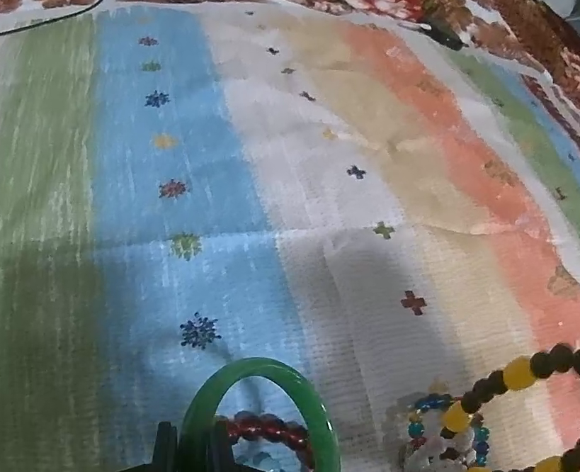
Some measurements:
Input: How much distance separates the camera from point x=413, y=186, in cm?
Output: 37.1 cm
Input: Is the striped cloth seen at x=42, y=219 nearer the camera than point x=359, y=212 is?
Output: Yes
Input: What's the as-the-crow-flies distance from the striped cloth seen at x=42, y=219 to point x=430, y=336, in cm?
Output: 27.3 cm
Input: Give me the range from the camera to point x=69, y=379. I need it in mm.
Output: 199 mm
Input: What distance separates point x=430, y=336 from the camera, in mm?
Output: 277 mm
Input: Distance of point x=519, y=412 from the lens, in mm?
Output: 261 mm
